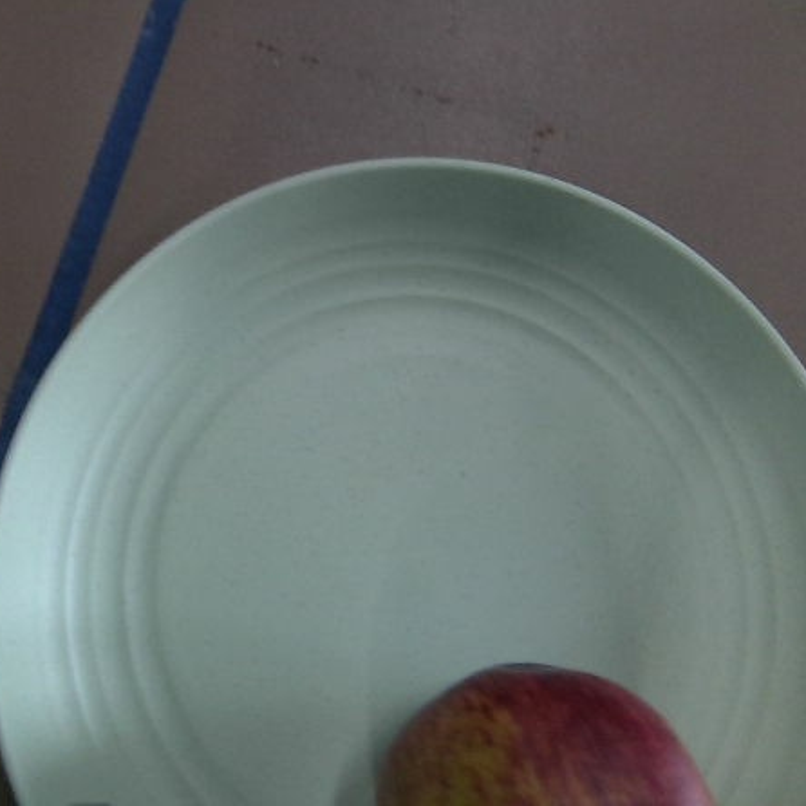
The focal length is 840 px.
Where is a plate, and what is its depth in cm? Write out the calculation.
Pixel: (412, 425)
Edges: (426, 159), (426, 700)
Size in pixels = 700 − 159 = 541 px
Actual size ≈ 14.7 cm
Depth = focal length × actual size / size in pixels = 840 × 14.7 / 541 = 22.8 cm
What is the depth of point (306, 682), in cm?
22.6
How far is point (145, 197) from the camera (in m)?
0.256
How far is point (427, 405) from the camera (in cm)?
24.0
